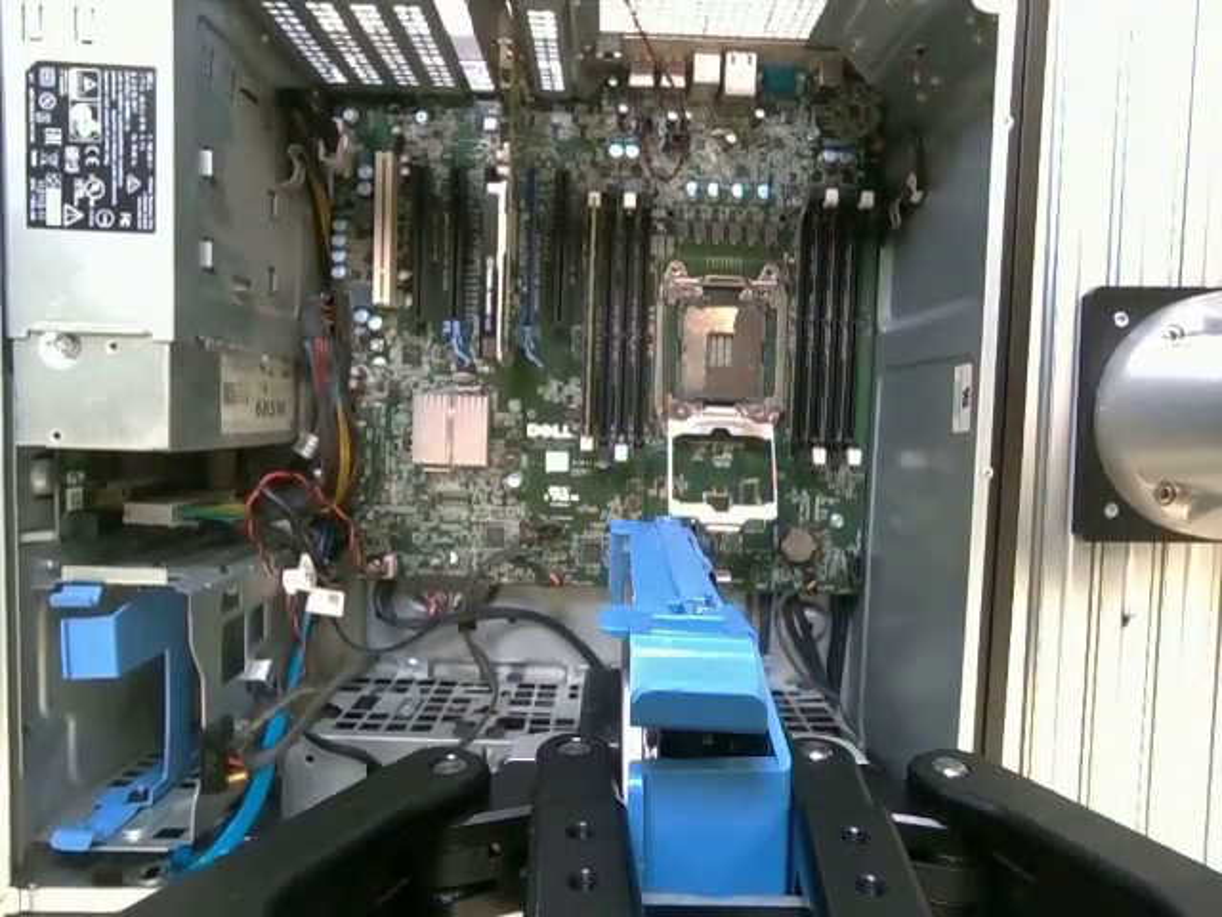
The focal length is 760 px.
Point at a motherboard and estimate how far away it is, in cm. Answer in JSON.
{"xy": [604, 295], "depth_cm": 44.6}
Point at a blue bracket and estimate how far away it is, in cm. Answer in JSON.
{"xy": [104, 648], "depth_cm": 32.0}
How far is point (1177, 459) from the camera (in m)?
0.439
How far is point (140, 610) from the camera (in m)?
0.335
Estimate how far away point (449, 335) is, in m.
0.445
